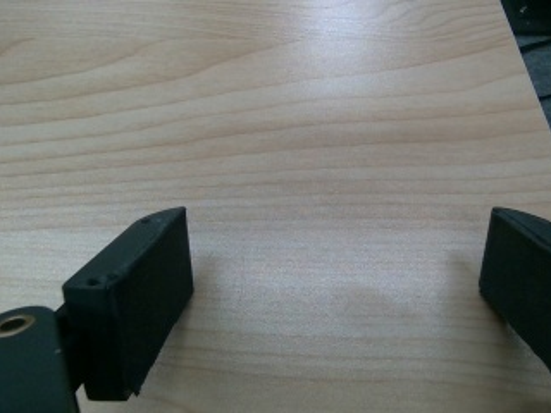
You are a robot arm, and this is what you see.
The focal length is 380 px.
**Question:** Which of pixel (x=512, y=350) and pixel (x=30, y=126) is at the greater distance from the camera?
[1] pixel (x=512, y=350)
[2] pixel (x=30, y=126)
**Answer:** [2] pixel (x=30, y=126)

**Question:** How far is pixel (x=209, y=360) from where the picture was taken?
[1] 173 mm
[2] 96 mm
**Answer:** [2] 96 mm

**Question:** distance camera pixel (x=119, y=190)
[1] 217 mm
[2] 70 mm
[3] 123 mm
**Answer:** [3] 123 mm

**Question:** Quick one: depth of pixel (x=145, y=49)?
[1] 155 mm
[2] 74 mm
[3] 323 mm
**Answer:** [1] 155 mm

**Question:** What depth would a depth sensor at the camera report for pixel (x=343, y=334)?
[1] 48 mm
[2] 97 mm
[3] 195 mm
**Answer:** [2] 97 mm

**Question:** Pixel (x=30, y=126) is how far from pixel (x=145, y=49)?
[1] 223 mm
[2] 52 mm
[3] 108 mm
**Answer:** [2] 52 mm

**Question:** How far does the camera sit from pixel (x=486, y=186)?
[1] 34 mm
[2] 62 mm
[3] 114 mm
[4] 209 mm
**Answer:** [3] 114 mm

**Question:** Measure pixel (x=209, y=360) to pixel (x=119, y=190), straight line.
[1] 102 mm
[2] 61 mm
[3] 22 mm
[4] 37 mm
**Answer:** [2] 61 mm

